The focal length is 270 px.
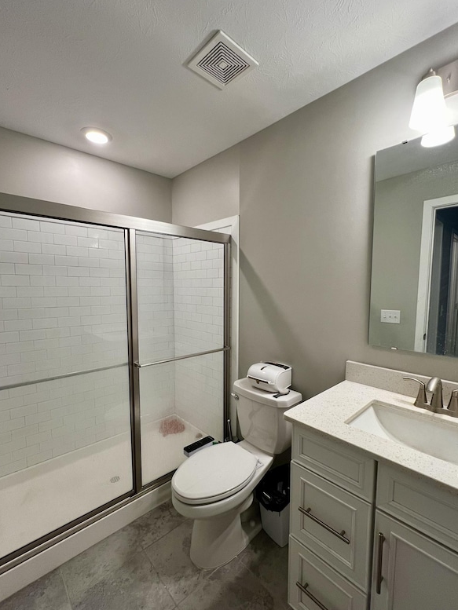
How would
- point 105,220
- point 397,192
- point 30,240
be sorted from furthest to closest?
1. point 30,240
2. point 105,220
3. point 397,192

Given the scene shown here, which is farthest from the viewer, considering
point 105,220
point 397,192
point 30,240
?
point 30,240

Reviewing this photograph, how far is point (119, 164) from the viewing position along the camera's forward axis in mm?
2321

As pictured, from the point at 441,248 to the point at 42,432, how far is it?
8.68 ft

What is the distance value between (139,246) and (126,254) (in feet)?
0.55

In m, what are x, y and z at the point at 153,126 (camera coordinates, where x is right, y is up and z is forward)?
(-0.47, 1.13, 1.78)

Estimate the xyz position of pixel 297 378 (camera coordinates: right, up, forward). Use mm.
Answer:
(425, -460, 1675)

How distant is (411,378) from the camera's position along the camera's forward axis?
115cm

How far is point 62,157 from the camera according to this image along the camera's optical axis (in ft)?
6.68

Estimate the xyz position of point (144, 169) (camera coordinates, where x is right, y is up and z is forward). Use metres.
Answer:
(-0.73, 1.18, 2.45)

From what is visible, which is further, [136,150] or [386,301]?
[136,150]

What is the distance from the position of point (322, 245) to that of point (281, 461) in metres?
1.37

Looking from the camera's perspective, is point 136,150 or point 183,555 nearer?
point 183,555

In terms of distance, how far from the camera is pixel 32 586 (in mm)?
1317

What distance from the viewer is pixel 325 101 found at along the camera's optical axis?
149 centimetres

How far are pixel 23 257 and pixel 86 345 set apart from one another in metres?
0.71

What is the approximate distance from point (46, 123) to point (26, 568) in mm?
2443

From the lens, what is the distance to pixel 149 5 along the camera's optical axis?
104 centimetres

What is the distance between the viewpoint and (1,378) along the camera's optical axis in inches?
71.4

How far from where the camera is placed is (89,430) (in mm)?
2085

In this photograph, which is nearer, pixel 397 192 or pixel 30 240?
pixel 397 192

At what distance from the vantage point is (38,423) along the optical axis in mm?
1971

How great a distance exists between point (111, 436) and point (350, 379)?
5.76 feet
